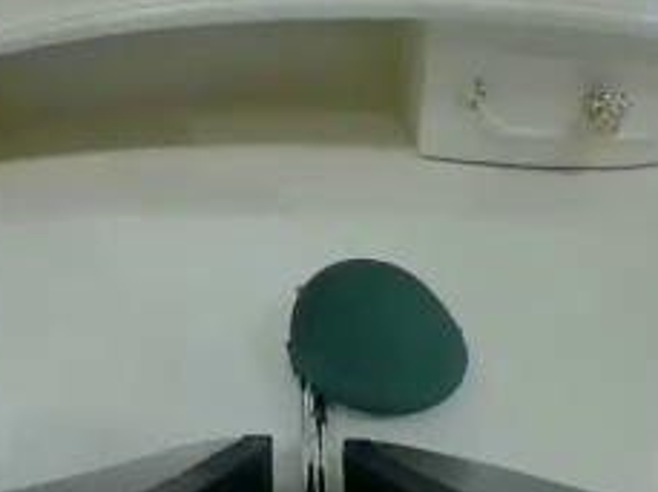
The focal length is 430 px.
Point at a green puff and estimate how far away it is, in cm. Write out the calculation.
Location: (380, 332)
Edges: (288, 338), (464, 338)
Size in the image = 464 - 288 = 176 px
Real size ~ 5.3 cm
Depth = focal length * real size / size in the image = 430 * 5.3 / 176 = 12.9 cm
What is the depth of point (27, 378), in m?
0.133
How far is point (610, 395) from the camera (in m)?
0.117
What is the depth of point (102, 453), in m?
0.112
